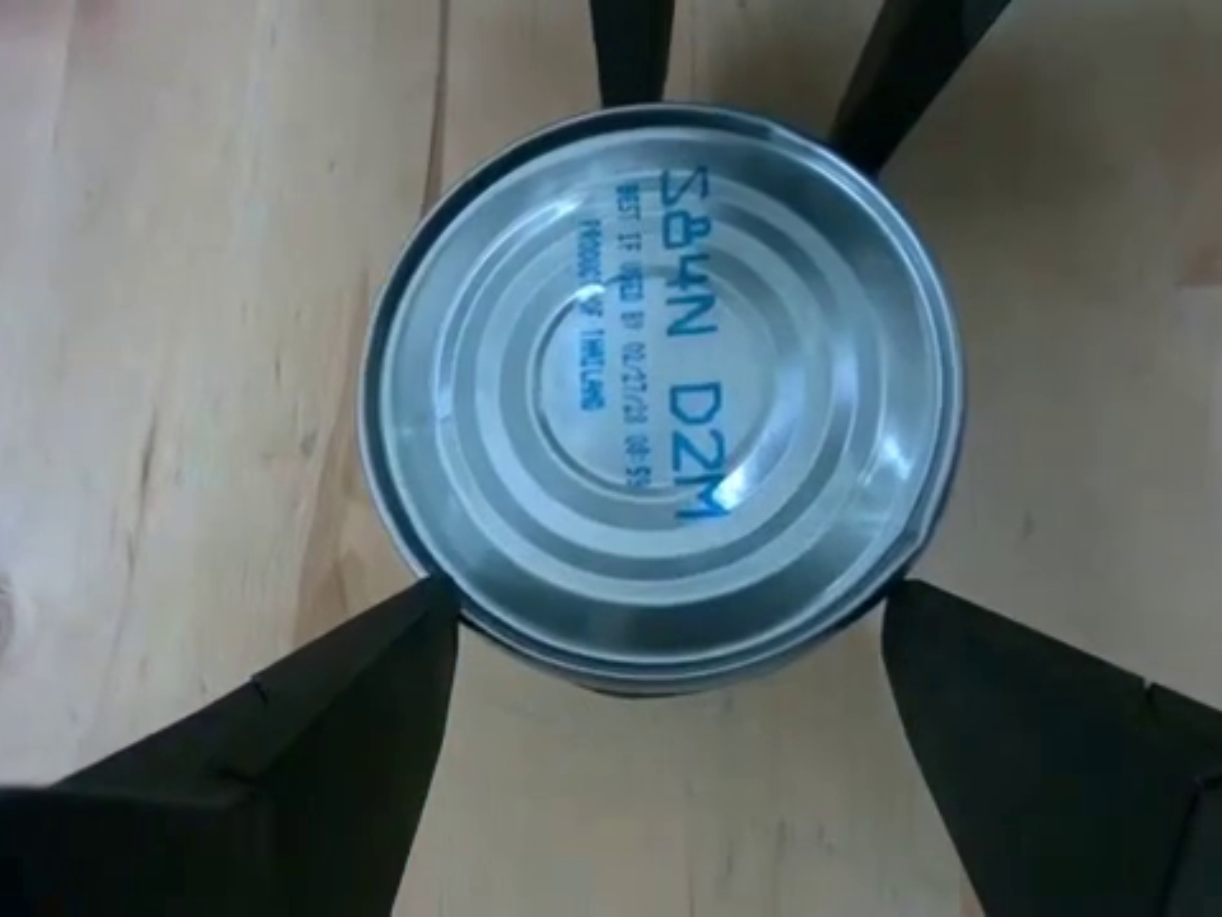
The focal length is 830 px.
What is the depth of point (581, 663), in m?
0.092
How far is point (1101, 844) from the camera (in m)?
0.068
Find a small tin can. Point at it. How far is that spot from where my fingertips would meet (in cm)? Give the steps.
Where the fingertips would meet: at (677, 610), depth: about 11.0 cm
Small tin can: at (665, 396), depth: about 9.7 cm
Forward = object depth - fingertip depth = 9.7 - 11.0 = -1.3 cm
Right of the fingertips: about -0.2 cm
Down from the fingertips: about -2.7 cm
Distance = sqrt(forward^2 + right^2 + down^2) = sqrt((-1.3)^2 + (-0.2)^2 + (-2.7)^2) = 3.0 cm
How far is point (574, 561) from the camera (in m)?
0.095
